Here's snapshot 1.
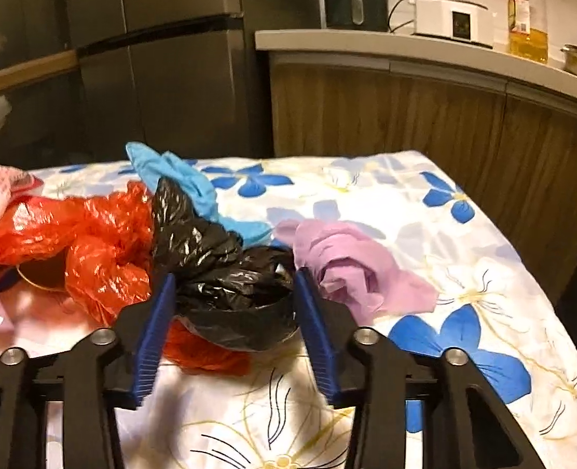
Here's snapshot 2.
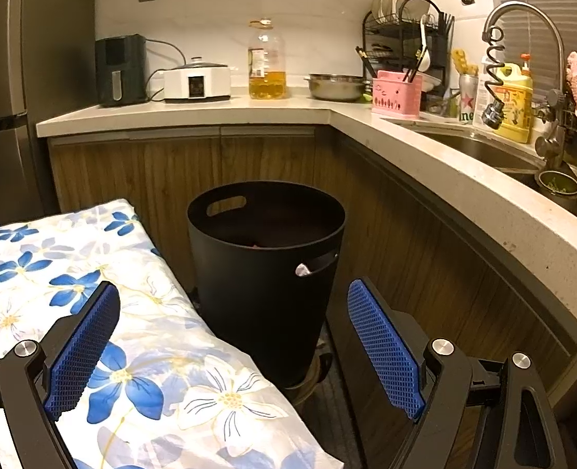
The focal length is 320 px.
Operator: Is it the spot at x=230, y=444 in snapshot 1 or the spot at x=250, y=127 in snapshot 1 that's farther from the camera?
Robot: The spot at x=250, y=127 in snapshot 1.
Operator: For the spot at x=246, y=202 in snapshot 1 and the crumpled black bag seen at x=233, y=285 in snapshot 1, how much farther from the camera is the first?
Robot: 0.163 metres.
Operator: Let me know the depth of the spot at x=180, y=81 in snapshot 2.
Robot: 1.001 metres.
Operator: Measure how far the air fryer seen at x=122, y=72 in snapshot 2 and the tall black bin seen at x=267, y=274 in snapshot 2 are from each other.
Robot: 1.108 metres.
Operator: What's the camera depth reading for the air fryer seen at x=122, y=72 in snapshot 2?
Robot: 0.989 metres.
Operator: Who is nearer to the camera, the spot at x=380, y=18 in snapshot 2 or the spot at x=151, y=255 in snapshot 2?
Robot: The spot at x=151, y=255 in snapshot 2.
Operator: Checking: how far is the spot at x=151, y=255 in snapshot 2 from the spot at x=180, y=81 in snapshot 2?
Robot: 0.819 metres.
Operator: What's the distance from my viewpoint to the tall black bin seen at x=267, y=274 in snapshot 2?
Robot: 0.358 metres.
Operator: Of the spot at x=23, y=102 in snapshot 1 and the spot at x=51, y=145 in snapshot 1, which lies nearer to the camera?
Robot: The spot at x=23, y=102 in snapshot 1.
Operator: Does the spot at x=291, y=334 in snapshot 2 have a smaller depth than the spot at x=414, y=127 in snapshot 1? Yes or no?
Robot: Yes.
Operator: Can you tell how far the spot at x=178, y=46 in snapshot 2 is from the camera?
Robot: 1.189 metres.
